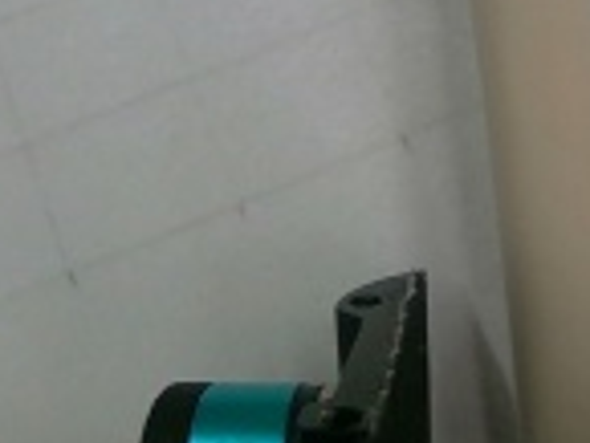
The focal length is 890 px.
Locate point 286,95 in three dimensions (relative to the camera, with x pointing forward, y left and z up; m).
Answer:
(0.127, 0.000, 0.017)

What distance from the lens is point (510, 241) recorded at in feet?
0.37

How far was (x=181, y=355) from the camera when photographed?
0.389 feet

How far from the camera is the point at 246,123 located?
12.7cm

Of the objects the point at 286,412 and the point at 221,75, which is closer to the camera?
the point at 286,412

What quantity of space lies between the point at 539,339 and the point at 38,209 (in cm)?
6.9

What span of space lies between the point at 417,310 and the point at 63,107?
67 millimetres

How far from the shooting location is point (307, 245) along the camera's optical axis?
0.392 ft

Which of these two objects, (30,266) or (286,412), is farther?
(30,266)

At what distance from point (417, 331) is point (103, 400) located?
0.05 meters

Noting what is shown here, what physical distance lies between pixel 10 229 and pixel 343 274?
46mm

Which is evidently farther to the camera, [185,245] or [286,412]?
[185,245]

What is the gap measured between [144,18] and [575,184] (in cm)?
6.5

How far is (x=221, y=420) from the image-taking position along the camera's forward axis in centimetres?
7.6

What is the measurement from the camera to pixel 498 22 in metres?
0.12

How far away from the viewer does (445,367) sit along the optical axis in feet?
0.36

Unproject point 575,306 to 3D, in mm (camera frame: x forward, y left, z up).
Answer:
(107, -35, -11)

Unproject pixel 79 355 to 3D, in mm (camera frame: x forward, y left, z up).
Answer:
(122, 27, -18)

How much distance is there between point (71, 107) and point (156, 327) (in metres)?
0.03

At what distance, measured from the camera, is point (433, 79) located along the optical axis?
0.12 meters

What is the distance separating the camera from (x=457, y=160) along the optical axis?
0.390 feet
